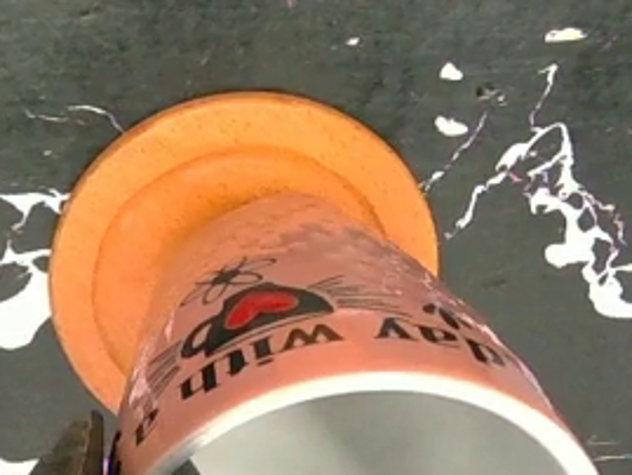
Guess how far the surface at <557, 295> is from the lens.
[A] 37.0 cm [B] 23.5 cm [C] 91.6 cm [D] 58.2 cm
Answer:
B
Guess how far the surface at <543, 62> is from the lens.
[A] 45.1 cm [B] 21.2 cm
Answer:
B
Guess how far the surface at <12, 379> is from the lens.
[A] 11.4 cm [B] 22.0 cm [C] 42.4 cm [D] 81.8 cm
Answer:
B
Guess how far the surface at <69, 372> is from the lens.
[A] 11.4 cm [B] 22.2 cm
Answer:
B
